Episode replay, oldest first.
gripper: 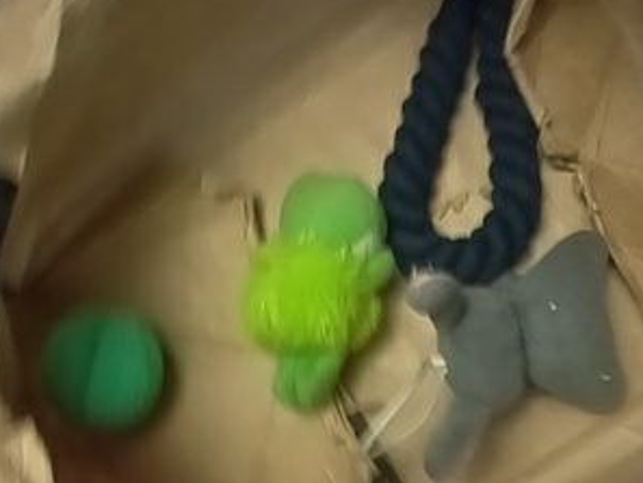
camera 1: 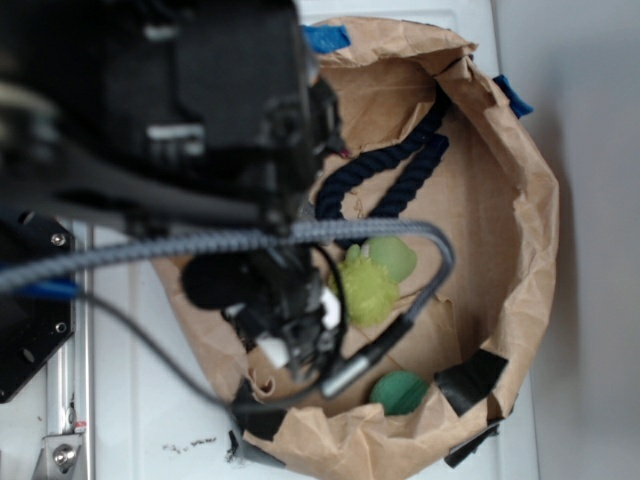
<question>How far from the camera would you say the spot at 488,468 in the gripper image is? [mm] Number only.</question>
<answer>240</answer>
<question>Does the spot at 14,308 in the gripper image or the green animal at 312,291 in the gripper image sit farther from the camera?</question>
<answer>spot at 14,308 in the gripper image</answer>
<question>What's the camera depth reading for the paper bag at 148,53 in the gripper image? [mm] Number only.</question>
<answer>260</answer>
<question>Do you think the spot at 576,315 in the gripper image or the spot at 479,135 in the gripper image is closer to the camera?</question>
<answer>spot at 576,315 in the gripper image</answer>
